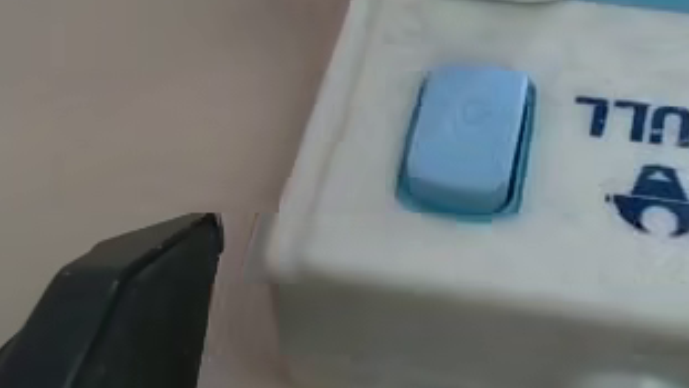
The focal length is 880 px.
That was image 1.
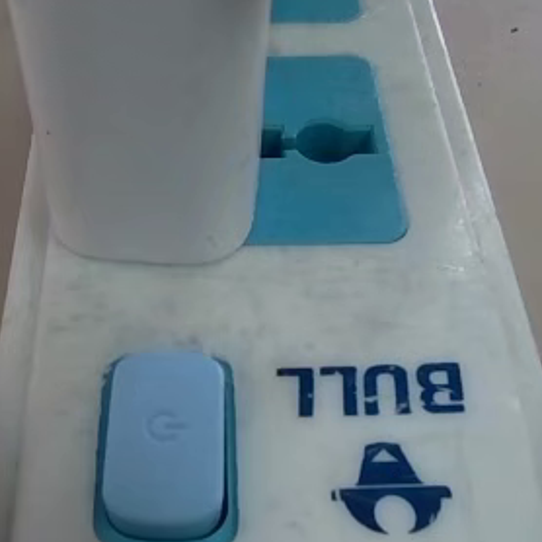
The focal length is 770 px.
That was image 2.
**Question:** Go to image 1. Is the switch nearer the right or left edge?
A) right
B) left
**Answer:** A

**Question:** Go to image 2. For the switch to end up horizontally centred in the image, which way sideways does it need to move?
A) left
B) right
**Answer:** B

